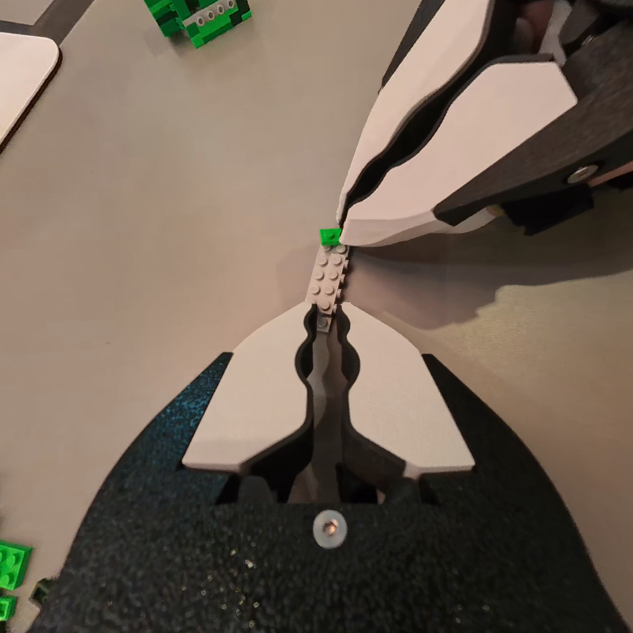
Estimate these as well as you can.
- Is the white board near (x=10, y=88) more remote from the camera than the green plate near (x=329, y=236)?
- yes
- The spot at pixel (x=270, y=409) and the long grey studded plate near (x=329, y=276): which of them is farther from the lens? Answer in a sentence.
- Of the spot at pixel (x=270, y=409) and the long grey studded plate near (x=329, y=276), the camera is farther from the long grey studded plate near (x=329, y=276).
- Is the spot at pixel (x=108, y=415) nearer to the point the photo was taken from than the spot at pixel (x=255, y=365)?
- no
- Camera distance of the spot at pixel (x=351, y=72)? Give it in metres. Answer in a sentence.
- The depth of the spot at pixel (x=351, y=72) is 0.192 m.
